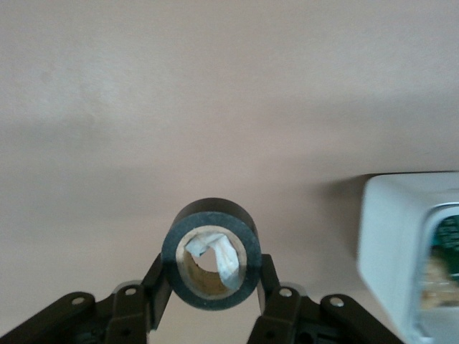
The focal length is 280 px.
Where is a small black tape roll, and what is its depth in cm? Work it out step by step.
Pixel: (199, 287)
Edges: (199, 200), (223, 308)
Size in the image = √((223 - 199)² + (308 - 200)²) = 111 px
Actual size ≈ 5.8 cm
Distance = focal length × actual size / size in the image = 280 × 5.8 / 111 = 14.6 cm
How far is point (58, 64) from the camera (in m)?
0.31
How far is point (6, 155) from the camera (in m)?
0.33
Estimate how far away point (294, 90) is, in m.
0.31
